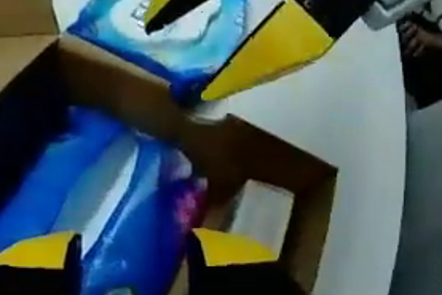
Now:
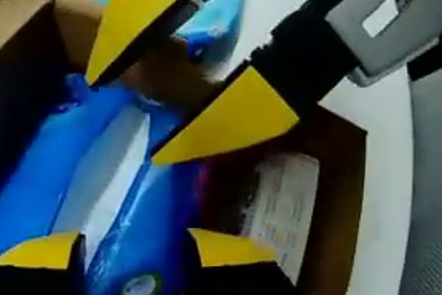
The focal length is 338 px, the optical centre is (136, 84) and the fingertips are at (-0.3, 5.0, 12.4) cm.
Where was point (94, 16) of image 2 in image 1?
[91, 58]
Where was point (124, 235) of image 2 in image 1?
[107, 250]
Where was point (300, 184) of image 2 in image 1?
[274, 213]
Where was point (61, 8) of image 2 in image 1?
[64, 49]
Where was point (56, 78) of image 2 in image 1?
[58, 110]
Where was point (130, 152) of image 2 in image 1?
[117, 180]
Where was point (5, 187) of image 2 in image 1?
[7, 206]
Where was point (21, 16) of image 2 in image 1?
[30, 52]
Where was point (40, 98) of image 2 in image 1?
[42, 128]
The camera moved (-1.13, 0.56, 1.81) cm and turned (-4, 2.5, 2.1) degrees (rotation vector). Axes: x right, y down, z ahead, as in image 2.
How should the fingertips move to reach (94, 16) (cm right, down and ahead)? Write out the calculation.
Match in image 1: (91, 58)
Lens distortion: small
Corrected for the turn = (91, 58) rotated by (4, -2.5, -2.1) degrees = (74, 36)
Disparity in x = 74 - 94 = -20 px
Pixels from centre = 74 - 136 = -62 px
Depth = (focal length * move right - pixels from centre * move ahead) / disparity = (338 * (-1.13) - (-62) * 1.81) / (-20) = (-381.94 - (-112.22)) / (-20) = -269.72 / (-20) = 13.5 cm
Right of the camera = (x - centre x) * depth / focal length = (94 - 136) * 13.5 / 338 = -1.7 cm
Down from the camera = (y - centre y) * depth / focal length = (16 - 84) * 13.5 / 338 = -2.7 cm
Offset = (right, down, depth) - fingertips = (-1.7, -2.7, 13.5) - (-0.3, 5.0, 12.4) = (-1.4, -7.7, 1.1) cm
Between the fingers? no
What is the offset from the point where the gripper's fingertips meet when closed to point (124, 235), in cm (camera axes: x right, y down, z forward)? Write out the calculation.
Match in image 1: (107, 250)
Lens distortion: too large to triangulate
Estimated depth ~ 11.6 cm
Right of the camera ~ -0.4 cm
Down from the camera ~ 5.6 cm
Offset = (right, down, depth) - fingertips = (-0.4, 5.6, 11.6) - (-0.3, 5.0, 12.4) = (-0.1, 0.6, -0.8) cm
Between the fingers? yes
